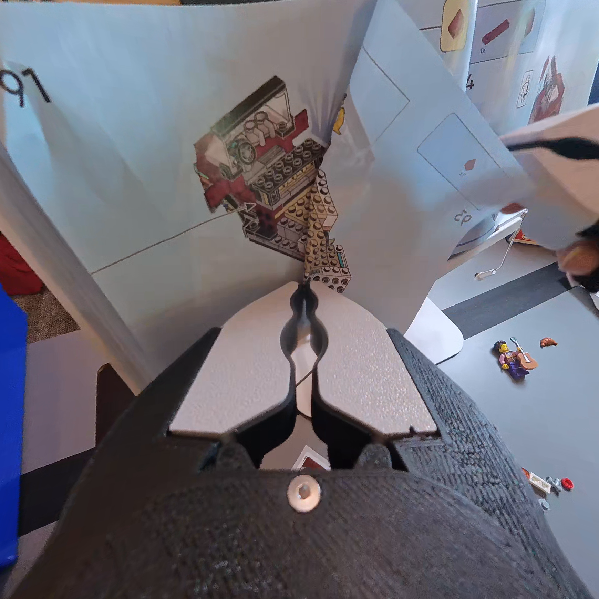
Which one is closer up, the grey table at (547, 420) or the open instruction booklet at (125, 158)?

open instruction booklet

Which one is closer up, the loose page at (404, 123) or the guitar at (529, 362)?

loose page

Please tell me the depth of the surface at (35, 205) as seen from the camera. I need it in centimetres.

7.9

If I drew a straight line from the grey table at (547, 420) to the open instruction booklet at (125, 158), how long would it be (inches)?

15.7

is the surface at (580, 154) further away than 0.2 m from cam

no

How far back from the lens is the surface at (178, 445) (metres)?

0.061

